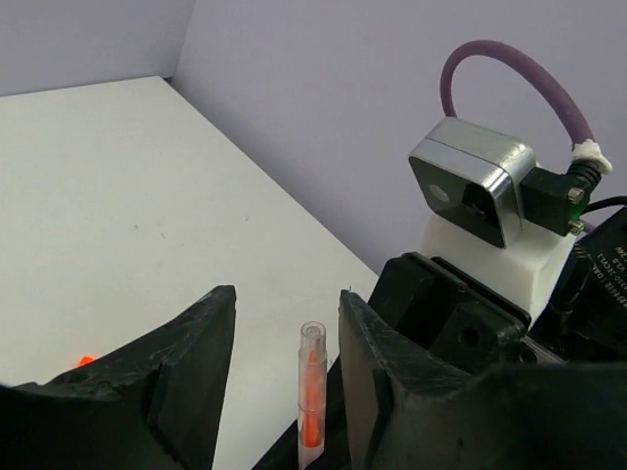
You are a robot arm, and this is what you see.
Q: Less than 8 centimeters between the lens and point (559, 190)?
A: No.
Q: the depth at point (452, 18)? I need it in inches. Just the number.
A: 24.1
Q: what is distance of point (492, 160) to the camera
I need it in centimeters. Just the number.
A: 15.6
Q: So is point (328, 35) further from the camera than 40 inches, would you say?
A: No.
